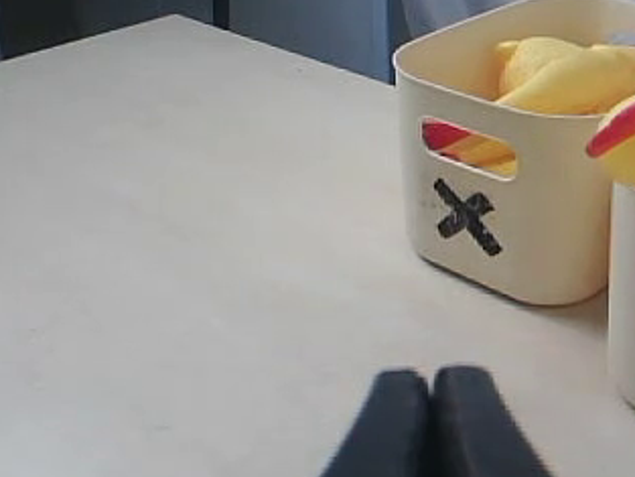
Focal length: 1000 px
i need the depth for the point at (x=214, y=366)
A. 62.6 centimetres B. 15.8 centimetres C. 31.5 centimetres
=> A
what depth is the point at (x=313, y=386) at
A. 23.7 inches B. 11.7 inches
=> A
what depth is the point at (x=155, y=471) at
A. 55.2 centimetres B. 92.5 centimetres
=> A
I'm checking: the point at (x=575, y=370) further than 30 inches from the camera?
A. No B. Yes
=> A
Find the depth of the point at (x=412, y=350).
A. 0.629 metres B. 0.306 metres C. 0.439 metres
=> A
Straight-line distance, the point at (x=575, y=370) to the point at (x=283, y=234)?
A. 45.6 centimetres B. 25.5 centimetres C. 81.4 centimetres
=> B
